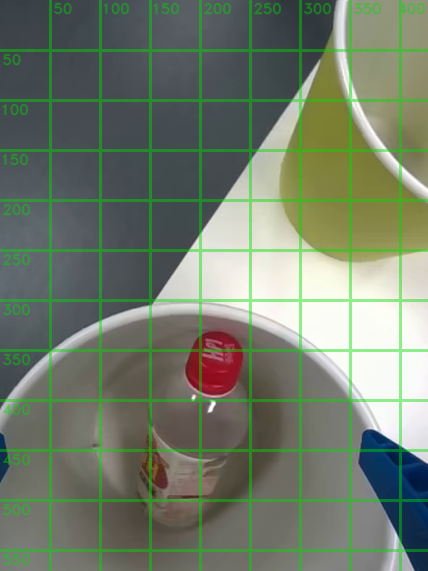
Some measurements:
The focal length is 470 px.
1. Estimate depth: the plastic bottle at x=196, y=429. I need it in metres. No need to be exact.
Approximately 0.30 m.
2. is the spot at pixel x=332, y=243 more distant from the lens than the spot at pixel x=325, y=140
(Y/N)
Y.
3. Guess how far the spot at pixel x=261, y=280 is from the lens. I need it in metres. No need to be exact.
Approximately 0.47 m.
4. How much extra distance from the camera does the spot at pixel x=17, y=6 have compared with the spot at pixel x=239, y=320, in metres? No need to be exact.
Approximately 0.25 m.
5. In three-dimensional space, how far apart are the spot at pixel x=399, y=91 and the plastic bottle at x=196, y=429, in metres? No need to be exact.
Approximately 0.35 m.
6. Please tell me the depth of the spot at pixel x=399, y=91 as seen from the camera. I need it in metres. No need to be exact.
Approximately 0.44 m.
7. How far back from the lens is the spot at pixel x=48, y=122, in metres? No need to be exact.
Approximately 0.47 m.
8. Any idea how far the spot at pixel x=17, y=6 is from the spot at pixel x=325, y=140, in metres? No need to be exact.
Approximately 0.38 m.
